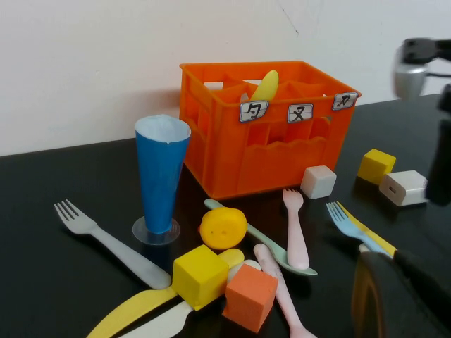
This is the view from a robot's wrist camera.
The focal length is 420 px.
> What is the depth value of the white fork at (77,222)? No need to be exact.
Roughly 457mm from the viewpoint.
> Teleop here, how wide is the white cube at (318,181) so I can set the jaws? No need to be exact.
It measures about 42mm.
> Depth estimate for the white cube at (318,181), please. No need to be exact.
Close to 552mm.
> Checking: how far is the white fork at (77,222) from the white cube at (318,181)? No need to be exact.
Roughly 298mm in a straight line.
